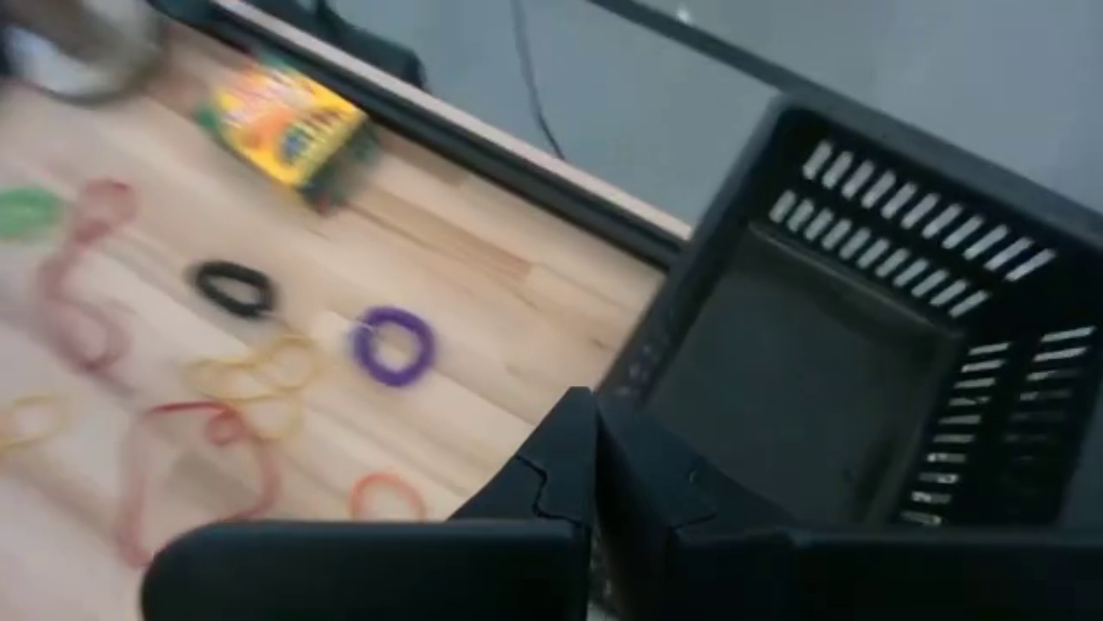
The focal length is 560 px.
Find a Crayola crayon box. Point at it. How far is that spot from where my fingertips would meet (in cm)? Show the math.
Where the fingertips would meet: at (600, 408), depth ≈ 10.9 cm
Crayola crayon box: at (285, 123), depth ≈ 38.0 cm
Ahead = object depth − fingertip depth = 38.0 − 10.9 = 27.1 cm
Right of the fingertips ≈ -19.0 cm
Down from the fingertips ≈ -14.9 cm
Distance = √(ahead² + right² + down²) = √(27.1² + (-19.0)² + (-14.9)²) = 36.3 cm
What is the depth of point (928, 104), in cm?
142.3
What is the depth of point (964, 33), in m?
1.499
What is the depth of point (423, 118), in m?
0.394
